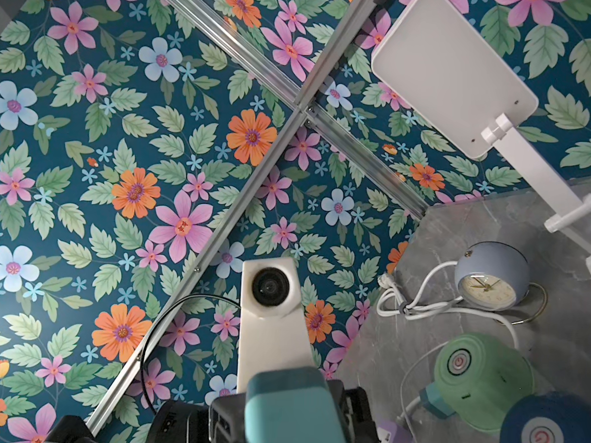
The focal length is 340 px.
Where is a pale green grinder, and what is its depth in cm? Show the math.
Pixel: (482, 372)
Opposite edges: (463, 420), (500, 341)
Size in the image = sqrt((500 - 463)**2 + (420 - 341)**2) = 87 px
Physical size ~ 8.0 cm
Distance from the camera = focal length * physical size / size in the image = 340 * 8.0 / 87 = 31.3 cm
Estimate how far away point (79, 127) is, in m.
0.701
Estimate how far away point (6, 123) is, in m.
0.660
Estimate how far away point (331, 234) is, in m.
0.866
